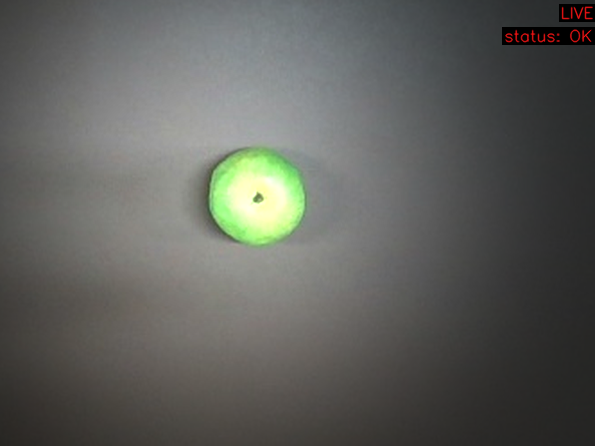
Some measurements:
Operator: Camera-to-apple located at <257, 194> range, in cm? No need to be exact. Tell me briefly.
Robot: Roughly 53 cm from the viewpoint.
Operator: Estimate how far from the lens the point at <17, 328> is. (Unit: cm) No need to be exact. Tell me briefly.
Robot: Maybe 60 cm.
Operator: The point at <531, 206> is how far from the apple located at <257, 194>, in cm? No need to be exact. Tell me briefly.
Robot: 25 cm
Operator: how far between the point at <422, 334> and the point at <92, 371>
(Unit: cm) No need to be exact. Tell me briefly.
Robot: About 31 cm apart.
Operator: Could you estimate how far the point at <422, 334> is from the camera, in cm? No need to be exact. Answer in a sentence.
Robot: The point at <422, 334> sits about 65 cm away.
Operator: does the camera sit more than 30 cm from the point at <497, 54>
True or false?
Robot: true
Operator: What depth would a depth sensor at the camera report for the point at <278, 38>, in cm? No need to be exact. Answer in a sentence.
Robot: The point at <278, 38> sits about 58 cm away.
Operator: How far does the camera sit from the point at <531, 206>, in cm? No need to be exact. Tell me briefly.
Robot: Close to 63 cm.
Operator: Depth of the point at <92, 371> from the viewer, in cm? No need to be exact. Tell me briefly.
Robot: 62 cm from the camera.
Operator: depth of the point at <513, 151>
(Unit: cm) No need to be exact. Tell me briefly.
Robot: Around 62 cm.
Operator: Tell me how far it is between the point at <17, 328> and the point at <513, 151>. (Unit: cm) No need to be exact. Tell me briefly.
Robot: 46 cm or so.
